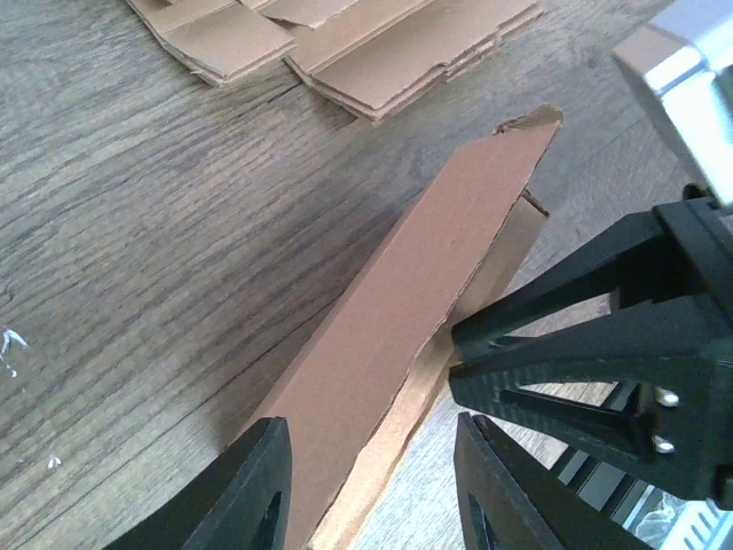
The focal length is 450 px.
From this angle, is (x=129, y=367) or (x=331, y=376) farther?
(x=129, y=367)

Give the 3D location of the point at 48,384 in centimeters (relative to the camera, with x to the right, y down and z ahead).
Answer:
(-16.0, 5.2, 22.0)

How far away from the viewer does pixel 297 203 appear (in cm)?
27.6

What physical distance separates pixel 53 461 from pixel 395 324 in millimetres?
188

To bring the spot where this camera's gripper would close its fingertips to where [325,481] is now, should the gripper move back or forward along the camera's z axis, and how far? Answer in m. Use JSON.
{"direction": "forward", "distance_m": 0.031}

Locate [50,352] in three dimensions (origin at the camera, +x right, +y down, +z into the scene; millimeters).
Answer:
(-161, 37, 223)

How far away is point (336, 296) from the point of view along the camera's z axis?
272mm

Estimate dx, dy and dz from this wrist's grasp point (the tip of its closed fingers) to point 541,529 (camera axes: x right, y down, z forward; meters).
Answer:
(0.020, -0.005, -0.042)

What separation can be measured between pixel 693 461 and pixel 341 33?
0.300 meters

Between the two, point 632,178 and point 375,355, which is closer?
point 375,355

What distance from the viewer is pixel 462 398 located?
155mm

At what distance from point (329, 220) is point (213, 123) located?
9.1cm

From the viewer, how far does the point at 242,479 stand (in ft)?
0.215

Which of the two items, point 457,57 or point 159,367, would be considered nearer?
point 159,367

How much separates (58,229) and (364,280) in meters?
0.172

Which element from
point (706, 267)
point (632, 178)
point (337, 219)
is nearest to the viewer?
point (706, 267)

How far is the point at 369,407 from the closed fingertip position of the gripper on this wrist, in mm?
40

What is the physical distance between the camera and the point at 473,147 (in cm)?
20.1

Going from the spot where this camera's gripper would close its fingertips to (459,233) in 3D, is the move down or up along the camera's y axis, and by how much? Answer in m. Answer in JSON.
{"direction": "up", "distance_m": 0.052}

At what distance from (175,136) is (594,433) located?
25.8 cm

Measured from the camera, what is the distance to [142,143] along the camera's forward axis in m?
0.255

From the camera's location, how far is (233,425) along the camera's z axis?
24.1 cm

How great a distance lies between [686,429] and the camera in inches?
4.75

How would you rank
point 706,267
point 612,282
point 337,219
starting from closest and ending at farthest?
point 706,267 < point 612,282 < point 337,219

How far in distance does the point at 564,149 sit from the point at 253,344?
0.902 feet

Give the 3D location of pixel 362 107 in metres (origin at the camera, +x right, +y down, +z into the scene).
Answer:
(-0.005, -0.102, 0.266)

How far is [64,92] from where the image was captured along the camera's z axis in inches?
9.76
